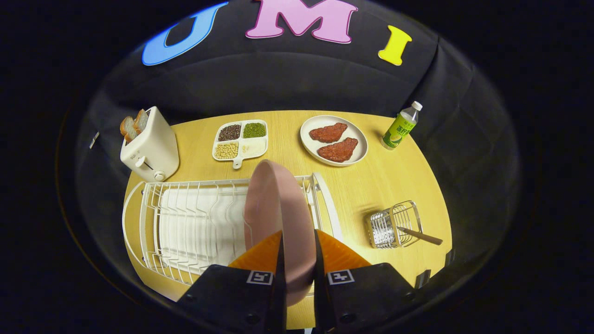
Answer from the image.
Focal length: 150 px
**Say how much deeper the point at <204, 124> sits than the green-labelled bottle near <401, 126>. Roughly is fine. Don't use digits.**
Seventy millimetres.

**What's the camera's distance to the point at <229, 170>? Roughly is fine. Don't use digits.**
Three hundred forty-seven millimetres.

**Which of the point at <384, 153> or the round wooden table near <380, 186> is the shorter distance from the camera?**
The round wooden table near <380, 186>.

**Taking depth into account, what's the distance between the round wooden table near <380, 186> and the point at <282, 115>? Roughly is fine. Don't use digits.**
Four hundred two millimetres.

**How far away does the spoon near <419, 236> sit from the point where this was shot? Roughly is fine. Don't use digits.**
Two hundred one millimetres.

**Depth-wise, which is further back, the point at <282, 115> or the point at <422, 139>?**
The point at <422, 139>.

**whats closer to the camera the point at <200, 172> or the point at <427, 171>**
The point at <200, 172>.

